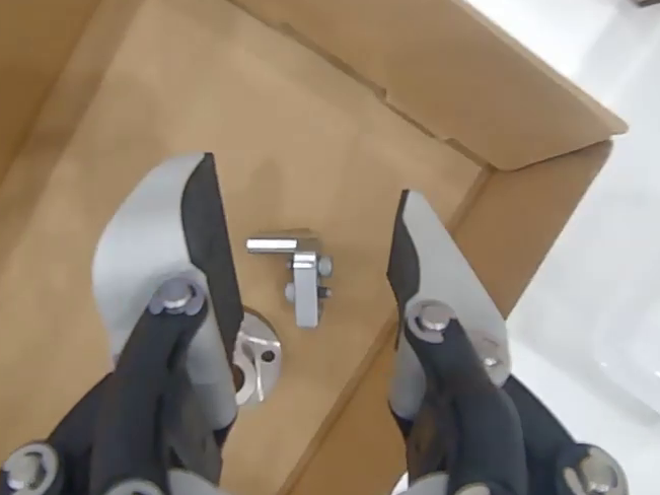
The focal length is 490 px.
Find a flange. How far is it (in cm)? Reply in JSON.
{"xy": [258, 362], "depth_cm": 24.4}
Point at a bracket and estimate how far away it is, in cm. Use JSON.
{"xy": [300, 276], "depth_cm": 22.8}
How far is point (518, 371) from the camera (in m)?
0.278
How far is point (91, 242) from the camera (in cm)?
22.6
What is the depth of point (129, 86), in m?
0.217
